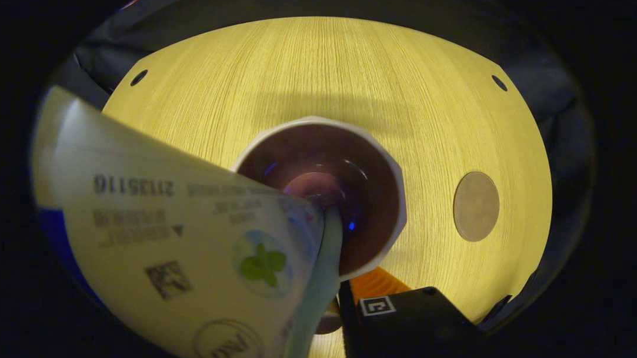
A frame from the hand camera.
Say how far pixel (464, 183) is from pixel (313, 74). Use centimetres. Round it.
34

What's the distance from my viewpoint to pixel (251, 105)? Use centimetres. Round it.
27

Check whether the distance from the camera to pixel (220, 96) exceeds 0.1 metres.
yes

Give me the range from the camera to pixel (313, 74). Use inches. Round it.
11

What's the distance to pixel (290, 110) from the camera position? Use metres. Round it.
0.27

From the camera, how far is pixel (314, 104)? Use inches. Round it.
11

